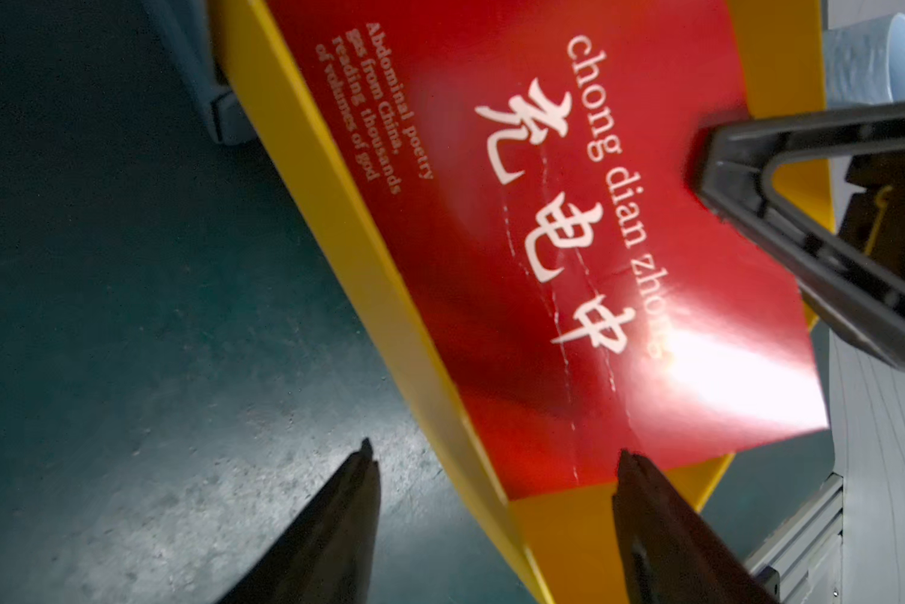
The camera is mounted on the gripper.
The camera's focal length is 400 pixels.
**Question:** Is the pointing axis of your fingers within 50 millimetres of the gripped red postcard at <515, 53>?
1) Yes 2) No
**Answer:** 2) No

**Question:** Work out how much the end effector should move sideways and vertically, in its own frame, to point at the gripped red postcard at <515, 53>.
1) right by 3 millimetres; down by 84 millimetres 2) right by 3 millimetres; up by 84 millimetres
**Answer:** 2) right by 3 millimetres; up by 84 millimetres

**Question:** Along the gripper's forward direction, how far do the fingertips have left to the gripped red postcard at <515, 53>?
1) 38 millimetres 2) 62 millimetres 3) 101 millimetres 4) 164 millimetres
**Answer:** 1) 38 millimetres

